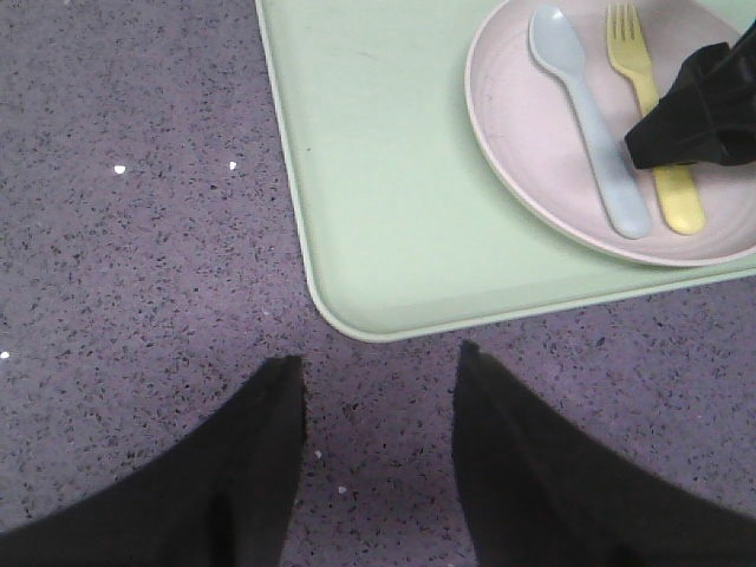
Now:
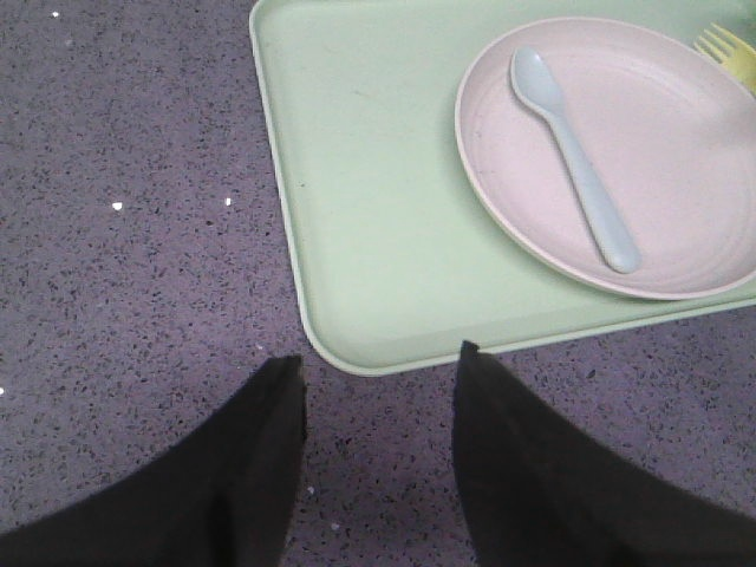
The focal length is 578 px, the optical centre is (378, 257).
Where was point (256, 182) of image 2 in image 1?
[261, 146]
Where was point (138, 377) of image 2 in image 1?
[144, 341]
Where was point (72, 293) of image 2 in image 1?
[76, 257]
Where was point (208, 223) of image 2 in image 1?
[212, 188]
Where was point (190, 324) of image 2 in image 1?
[196, 289]
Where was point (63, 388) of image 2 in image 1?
[68, 351]
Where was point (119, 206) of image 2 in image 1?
[122, 169]
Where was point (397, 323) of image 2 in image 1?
[404, 289]
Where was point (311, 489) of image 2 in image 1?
[318, 453]
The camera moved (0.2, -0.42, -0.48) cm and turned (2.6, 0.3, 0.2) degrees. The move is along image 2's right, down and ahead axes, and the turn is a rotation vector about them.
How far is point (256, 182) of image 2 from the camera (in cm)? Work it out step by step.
In image 1: (261, 146)
Lens distortion: small
With the camera's turn undone = (261, 146) rotated by (-2.6, -0.3, -0.2) degrees = (258, 173)
Parallax in y = 173 - 182 = -9 px, too small to triangulate
Depth by eye ~ 32.7 cm
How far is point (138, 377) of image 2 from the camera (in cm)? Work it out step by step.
In image 1: (144, 341)
Lens distortion: small
With the camera's turn undone = (144, 341) rotated by (-2.6, -0.3, -0.2) degrees = (139, 369)
Parallax in y = 369 - 377 = -8 px, too small to triangulate
Depth by eye ~ 27.0 cm
